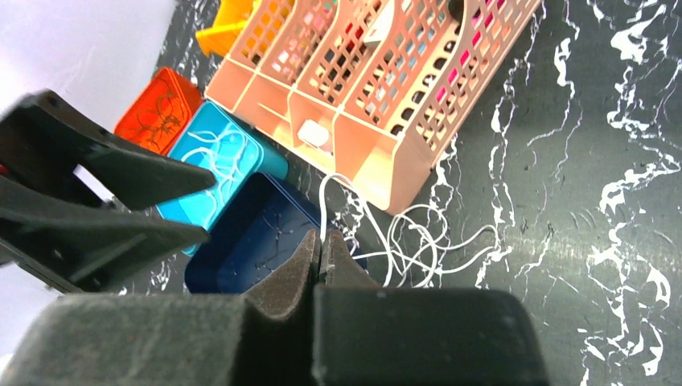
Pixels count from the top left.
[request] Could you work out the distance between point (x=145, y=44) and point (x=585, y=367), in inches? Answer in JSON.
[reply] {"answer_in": 39.0}
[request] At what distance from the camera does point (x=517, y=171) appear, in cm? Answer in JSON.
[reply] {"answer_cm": 33.9}
